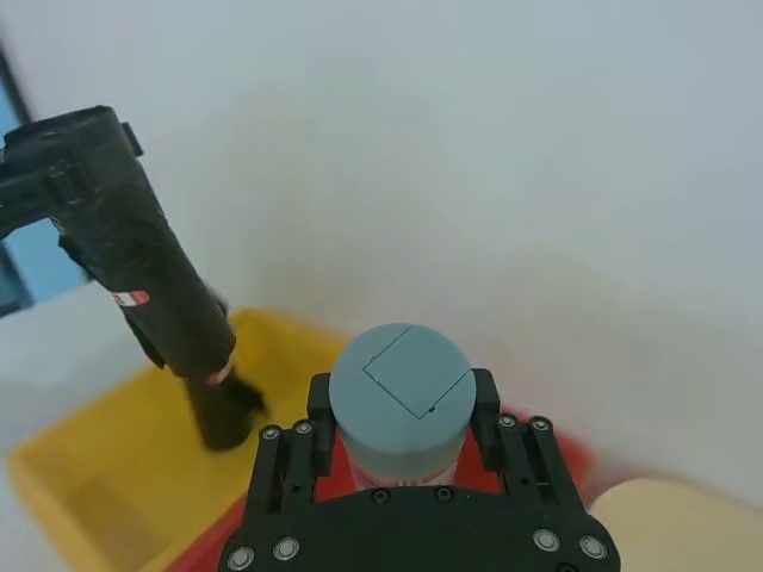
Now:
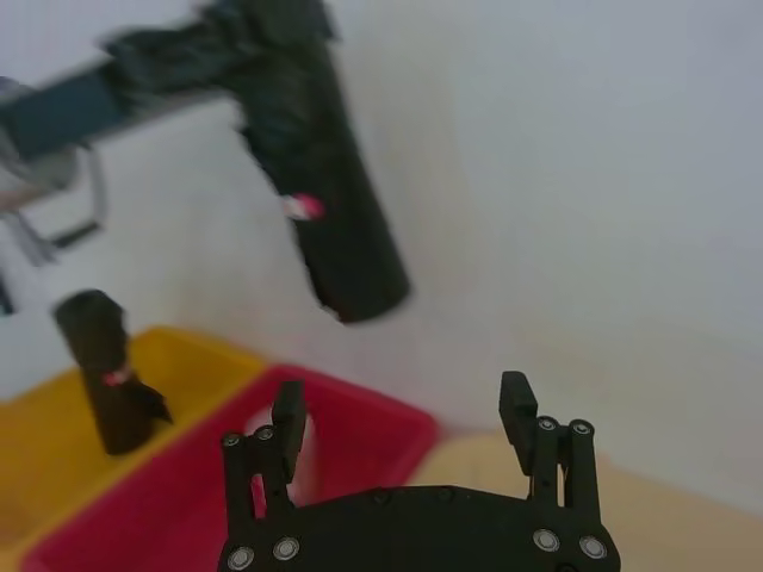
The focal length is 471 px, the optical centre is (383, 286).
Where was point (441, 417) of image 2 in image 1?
[585, 439]
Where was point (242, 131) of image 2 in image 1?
moved
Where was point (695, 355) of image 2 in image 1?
out of view
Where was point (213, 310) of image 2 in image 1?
[310, 295]
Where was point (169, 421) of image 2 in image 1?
[264, 411]
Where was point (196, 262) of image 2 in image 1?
[292, 243]
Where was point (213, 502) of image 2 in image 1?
hidden
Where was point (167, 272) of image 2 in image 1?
[258, 250]
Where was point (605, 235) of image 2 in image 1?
out of view
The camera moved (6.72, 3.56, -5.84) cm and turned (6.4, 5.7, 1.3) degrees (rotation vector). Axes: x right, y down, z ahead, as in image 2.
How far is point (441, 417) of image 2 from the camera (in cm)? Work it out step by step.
In image 1: (585, 439)
Lens distortion: small
With the camera's turn undone = (585, 439) rotated by (-6.4, -5.7, -1.3) degrees = (543, 488)
Parallax in x = 543 − 441 = 102 px
Pixels from centre = 543 − 383 = 160 px
Depth = (focal length × move right − pixels from centre × move ahead) / parallax = (471 × 6.72 − 160 × (-5.84)) / 102 = (3165.12 − (-934.4)) / 102 = 4099.52 / 102 = 40.2 cm
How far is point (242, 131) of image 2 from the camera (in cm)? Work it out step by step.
In image 1: it moved, so can't triangulate
Depth ≈ 19.6 cm
